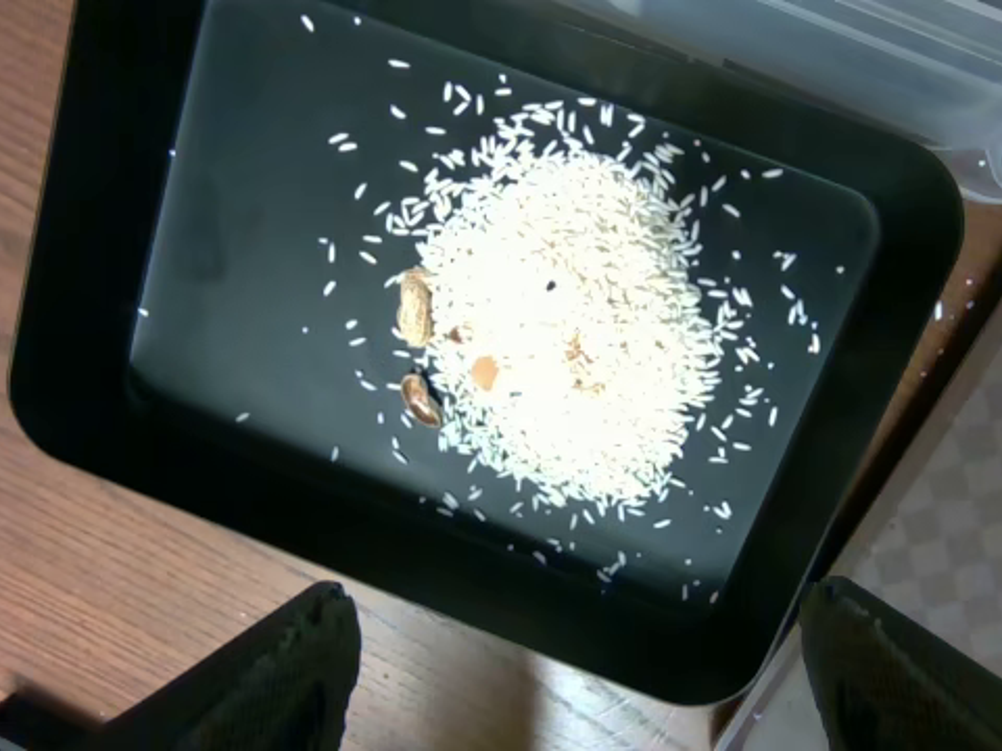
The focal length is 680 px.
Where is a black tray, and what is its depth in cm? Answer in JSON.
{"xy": [134, 384], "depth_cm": 26.8}
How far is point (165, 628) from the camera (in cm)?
29.1
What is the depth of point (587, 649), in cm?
23.3
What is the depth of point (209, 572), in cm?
28.3
